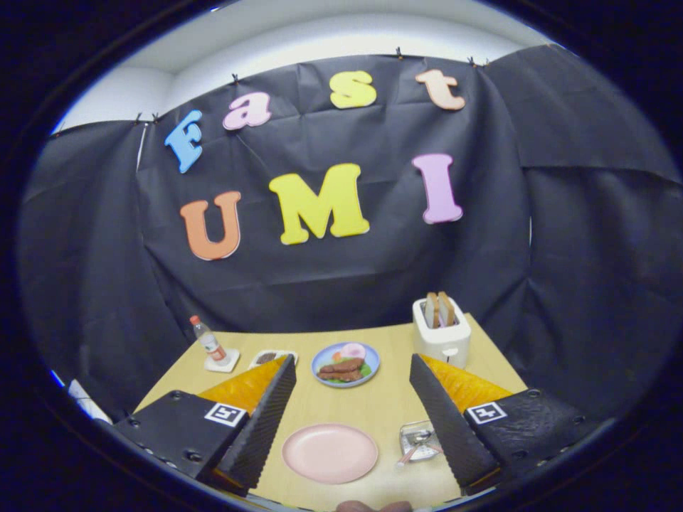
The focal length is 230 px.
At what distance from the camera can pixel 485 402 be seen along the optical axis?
0.07m

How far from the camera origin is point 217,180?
0.75m

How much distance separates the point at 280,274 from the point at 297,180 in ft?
1.25

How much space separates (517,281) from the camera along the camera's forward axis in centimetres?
69.1

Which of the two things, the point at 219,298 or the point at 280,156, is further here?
the point at 219,298

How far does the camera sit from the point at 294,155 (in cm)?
69.6

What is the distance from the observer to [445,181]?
25.88 inches

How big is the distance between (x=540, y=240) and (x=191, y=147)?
1.47m

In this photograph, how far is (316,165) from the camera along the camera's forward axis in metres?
0.70

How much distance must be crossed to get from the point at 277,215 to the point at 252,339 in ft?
1.71

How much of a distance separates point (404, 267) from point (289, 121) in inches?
28.64

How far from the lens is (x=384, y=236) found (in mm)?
729

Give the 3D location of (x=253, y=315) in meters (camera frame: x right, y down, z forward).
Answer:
(-0.362, 0.274, 0.860)

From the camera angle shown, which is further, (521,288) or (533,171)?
(521,288)

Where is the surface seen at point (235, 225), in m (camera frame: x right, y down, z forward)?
(-0.398, -0.132, 0.783)

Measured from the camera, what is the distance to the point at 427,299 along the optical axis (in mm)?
548

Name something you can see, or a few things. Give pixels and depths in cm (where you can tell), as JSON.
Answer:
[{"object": "white toaster", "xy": [442, 331], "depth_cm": 43.1}, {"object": "wooden table", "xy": [366, 404], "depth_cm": 41.6}, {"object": "small wire cutlery holder", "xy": [418, 441]}, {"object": "small dish", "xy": [272, 358]}, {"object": "pink plate", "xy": [330, 451]}, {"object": "bottle", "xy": [208, 340], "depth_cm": 56.8}]

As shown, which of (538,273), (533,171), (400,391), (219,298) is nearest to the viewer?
(400,391)
